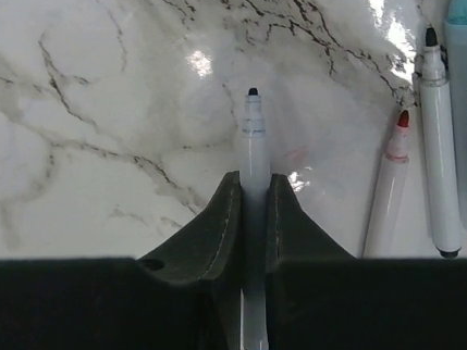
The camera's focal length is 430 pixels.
Query: Is the gripper currently to the right of the white pen @ (434, 97), so that it must move left? Write 1 for yes and 0 for no.
Result: 0
Query: Give the along-axis distance from the fingertip plane to the white pen @ (434, 97). (Unit: centimetres) Number only.
Result: 1.3
